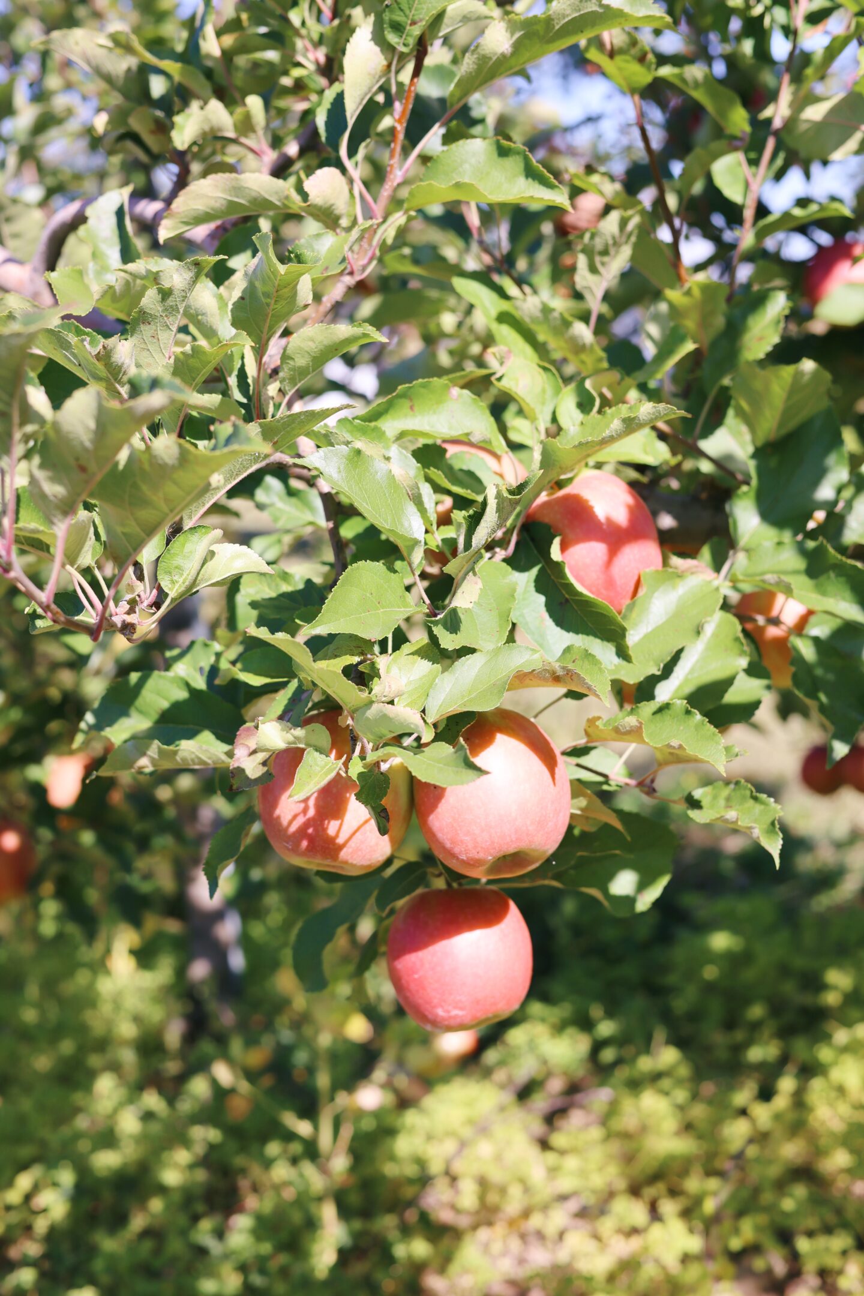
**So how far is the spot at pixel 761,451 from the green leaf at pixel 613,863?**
23.0 cm

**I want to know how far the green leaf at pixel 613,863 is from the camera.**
61.6 cm

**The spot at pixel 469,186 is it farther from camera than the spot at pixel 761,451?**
No

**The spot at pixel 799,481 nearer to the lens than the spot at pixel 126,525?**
No

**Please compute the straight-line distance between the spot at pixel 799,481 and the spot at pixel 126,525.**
36.7 cm

